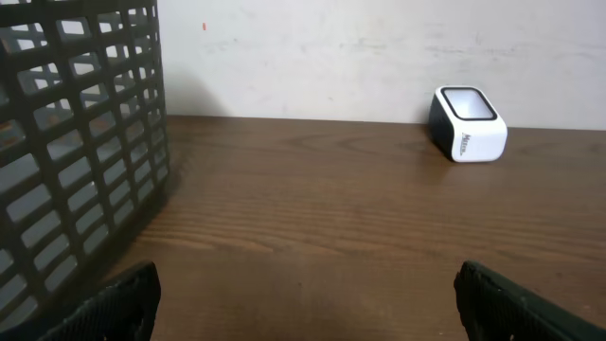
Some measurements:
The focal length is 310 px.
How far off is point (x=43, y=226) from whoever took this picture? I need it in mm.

about 214 millimeters

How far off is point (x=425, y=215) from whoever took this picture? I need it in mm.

about 370 millimeters

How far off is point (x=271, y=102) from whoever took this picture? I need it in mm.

about 574 millimeters

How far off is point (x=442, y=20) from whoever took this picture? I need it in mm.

about 493 millimeters

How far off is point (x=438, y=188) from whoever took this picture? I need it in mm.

about 416 millimeters

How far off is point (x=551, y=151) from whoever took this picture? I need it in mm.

about 521 millimeters

